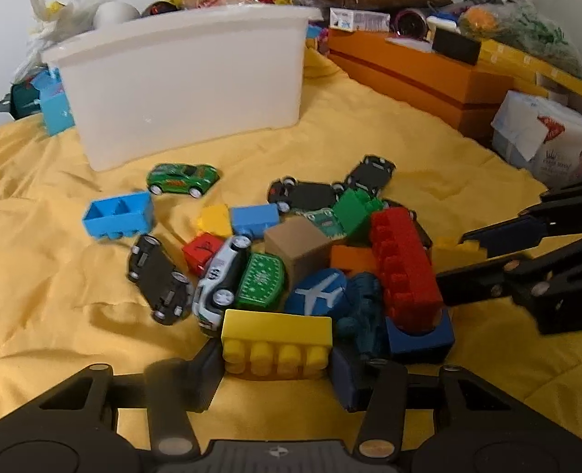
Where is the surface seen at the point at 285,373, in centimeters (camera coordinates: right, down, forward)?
(-0.2, 6.0, 14.1)

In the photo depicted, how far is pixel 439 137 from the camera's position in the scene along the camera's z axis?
36.5 centimetres

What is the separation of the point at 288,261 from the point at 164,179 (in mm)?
150

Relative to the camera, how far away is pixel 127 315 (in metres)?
0.179

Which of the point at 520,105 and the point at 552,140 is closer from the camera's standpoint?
the point at 552,140

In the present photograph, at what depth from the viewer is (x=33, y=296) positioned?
0.587ft

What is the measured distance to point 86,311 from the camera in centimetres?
17.5

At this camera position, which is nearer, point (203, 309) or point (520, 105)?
point (203, 309)

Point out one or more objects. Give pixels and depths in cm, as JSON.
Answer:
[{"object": "green toy car", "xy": [182, 178], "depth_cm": 27.2}, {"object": "blue brick", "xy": [118, 216], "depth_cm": 21.3}, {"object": "long yellow brick", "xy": [275, 340], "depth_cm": 13.6}, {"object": "long red brick", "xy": [406, 269], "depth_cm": 16.7}, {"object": "orange box", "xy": [422, 72], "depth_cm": 41.5}, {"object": "tissue pack", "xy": [550, 136], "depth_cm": 28.9}]

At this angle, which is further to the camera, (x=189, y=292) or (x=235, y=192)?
(x=235, y=192)

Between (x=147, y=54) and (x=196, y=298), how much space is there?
0.759 ft

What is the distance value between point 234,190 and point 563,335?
27.2cm

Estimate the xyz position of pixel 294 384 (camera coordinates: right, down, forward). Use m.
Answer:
(0.002, 0.069, 0.150)

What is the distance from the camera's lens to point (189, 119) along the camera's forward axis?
0.323 metres

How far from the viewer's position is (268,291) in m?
0.176

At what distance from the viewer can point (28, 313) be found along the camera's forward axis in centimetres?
16.9

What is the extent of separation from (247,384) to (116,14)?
71.0 cm

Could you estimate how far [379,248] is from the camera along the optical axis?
19.1 cm
